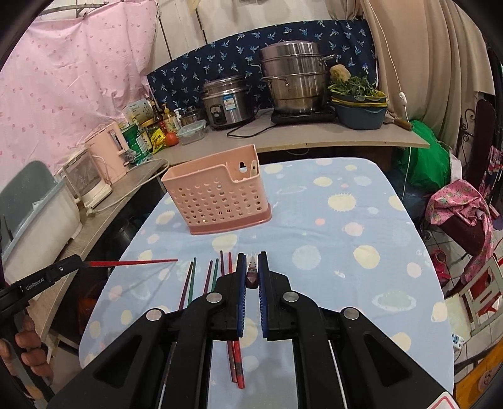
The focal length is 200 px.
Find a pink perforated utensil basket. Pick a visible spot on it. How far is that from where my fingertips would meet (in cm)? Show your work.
Where the fingertips would meet: pixel (254, 265), depth ≈ 12.9 cm
Pink perforated utensil basket: pixel (217, 196), depth ≈ 35.5 cm
Forward = object depth − fingertip depth = 35.5 − 12.9 = 22.6 cm
Right of the fingertips ≈ -6.6 cm
Down from the fingertips ≈ -6.3 cm
Total distance = √(forward² + right² + down²) = √(22.6² + (-6.6)² + (-6.3)²) = 24.4 cm
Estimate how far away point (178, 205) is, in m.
0.377
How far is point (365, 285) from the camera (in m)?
0.236
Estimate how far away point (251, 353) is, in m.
0.208
